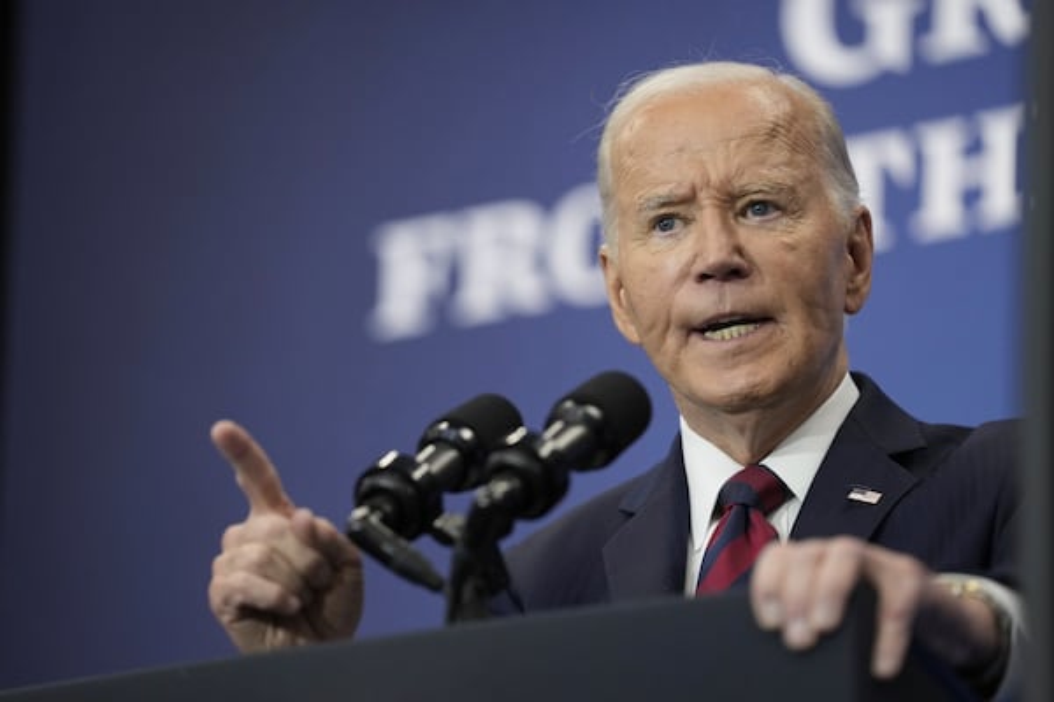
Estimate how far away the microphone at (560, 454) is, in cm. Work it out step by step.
Edge pixels: (474, 510), (639, 381)
Physical size across the view ≈ 12.3 cm
Size in pixels = √((639 − 474)² + (510 − 381)²) = 209 px
Focal length ≈ 7050 px
Distance from the camera = focal length × physical size ÷ size in pixels = 7050 × 12.3 ÷ 209 = 414.9 cm
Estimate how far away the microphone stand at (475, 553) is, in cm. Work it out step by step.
Edge pixels: (486, 485), (475, 620)
Physical size across the view ≈ 7.9 cm
Size in pixels = √((486 − 475)² + (620 − 485)²) = 135 px
Distance from the camera = focal length × physical size ÷ size in pixels = 7050 × 7.9 ÷ 135 = 412.6 cm
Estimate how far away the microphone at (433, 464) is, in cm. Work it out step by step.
Edge pixels: (356, 542), (507, 398)
Physical size across the view ≈ 12.5 cm
Size in pixels = √((507 − 356)² + (542 − 398)²) = 209 px
Distance from the camera = focal length × physical size ÷ size in pixels = 7050 × 12.5 ÷ 209 = 421.7 cm
